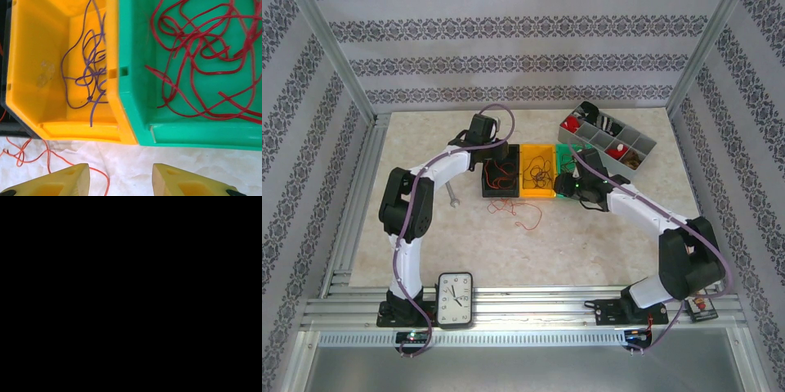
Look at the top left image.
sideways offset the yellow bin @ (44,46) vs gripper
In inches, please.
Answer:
3.5 in to the left
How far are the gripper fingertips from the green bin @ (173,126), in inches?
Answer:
2.5 in
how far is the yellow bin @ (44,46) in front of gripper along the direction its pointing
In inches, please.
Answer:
5.8 in
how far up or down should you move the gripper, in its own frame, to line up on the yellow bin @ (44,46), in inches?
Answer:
1.8 in up
